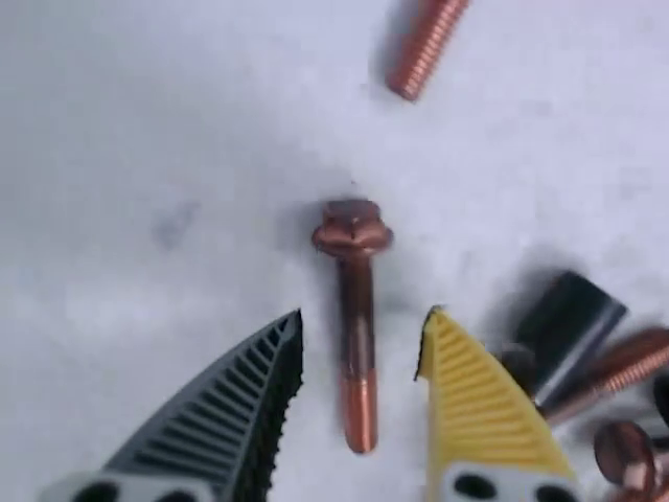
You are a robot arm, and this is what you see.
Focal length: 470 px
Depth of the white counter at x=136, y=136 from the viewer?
4.6 inches
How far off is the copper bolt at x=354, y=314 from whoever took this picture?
4.9 inches
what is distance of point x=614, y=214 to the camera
5.0 inches
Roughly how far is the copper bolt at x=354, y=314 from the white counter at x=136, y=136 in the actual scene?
2.8 inches
